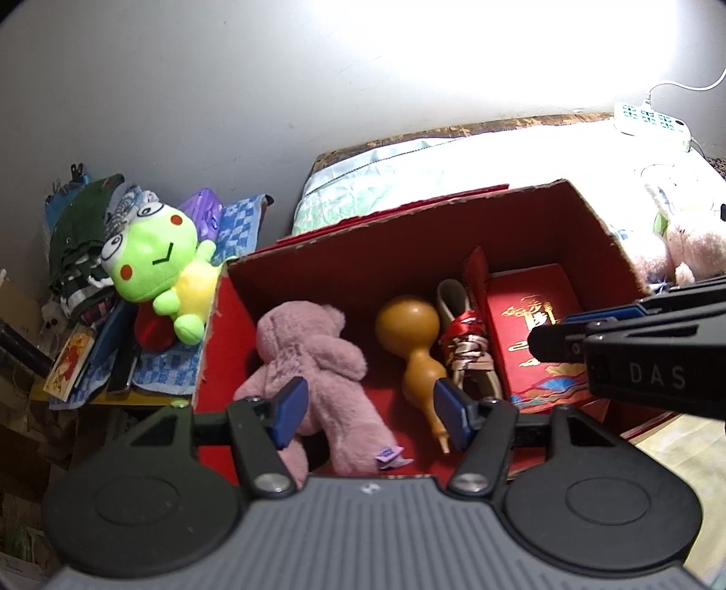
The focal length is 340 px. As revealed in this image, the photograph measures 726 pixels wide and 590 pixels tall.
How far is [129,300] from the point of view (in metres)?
0.349

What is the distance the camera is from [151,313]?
405 mm

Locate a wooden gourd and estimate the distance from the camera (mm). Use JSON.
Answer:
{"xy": [416, 344], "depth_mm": 279}

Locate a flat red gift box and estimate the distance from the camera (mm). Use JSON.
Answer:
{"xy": [514, 324], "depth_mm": 259}

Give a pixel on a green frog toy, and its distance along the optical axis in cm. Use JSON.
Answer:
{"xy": [159, 267], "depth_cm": 36.2}

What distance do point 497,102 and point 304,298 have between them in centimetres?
55.3

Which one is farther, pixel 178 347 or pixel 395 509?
pixel 178 347

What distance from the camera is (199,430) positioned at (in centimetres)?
8.8

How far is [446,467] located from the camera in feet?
0.801

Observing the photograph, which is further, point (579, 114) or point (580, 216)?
point (579, 114)

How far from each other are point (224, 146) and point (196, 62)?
20.3cm

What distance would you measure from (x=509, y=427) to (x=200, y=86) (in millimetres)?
718

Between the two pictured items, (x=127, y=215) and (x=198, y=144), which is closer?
(x=127, y=215)

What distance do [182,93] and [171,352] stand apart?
1.651ft

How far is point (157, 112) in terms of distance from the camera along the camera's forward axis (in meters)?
0.518

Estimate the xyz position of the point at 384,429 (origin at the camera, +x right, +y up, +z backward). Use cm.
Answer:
(0.7, -7.9, -19.8)

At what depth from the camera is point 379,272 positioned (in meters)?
0.284

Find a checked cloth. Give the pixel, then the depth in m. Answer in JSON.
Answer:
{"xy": [236, 228], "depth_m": 0.572}

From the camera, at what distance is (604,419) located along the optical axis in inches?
8.15

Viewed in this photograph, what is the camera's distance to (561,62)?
1.494 feet

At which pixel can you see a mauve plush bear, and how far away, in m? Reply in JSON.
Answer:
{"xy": [309, 355], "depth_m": 0.231}

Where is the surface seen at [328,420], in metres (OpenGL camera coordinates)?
(-0.028, -0.074, -0.200)
